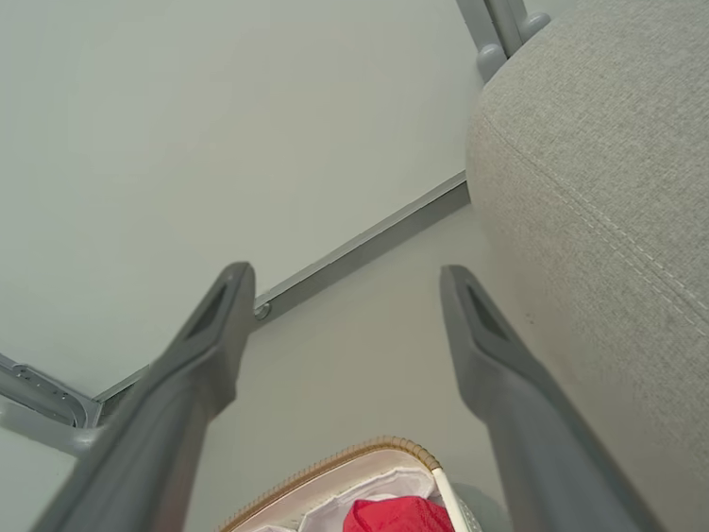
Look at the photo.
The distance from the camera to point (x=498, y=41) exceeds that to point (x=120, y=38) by 0.092m.
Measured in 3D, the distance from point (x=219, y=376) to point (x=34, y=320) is 0.922m.
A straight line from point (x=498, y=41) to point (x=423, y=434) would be 0.548m long.
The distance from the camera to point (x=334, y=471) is 0.477m.
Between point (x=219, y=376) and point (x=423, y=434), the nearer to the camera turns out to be point (x=219, y=376).
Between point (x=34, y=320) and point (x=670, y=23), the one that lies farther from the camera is point (x=34, y=320).
